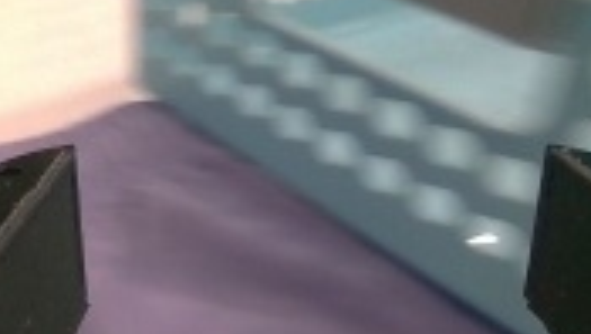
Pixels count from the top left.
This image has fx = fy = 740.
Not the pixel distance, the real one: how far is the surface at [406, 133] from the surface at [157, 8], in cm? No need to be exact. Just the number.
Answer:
12
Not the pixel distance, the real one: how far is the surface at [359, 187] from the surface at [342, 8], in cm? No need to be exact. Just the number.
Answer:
15
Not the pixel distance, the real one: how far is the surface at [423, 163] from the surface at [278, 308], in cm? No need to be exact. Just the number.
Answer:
6
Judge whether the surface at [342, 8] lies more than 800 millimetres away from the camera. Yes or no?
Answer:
no
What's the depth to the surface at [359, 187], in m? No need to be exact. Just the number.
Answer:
0.22
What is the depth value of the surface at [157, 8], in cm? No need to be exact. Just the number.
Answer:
27
